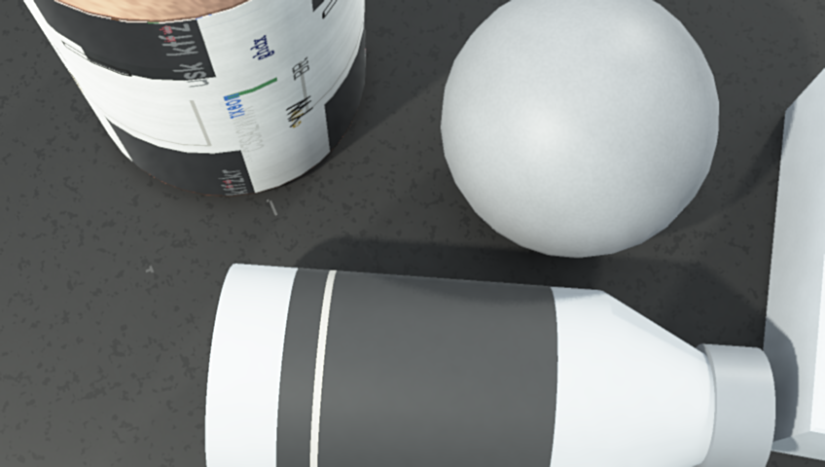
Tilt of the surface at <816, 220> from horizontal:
90 degrees
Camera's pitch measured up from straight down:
16 degrees
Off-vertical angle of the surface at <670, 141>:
53 degrees
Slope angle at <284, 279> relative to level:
50 degrees
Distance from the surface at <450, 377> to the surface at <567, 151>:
5 cm
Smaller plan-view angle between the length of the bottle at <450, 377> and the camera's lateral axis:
4 degrees
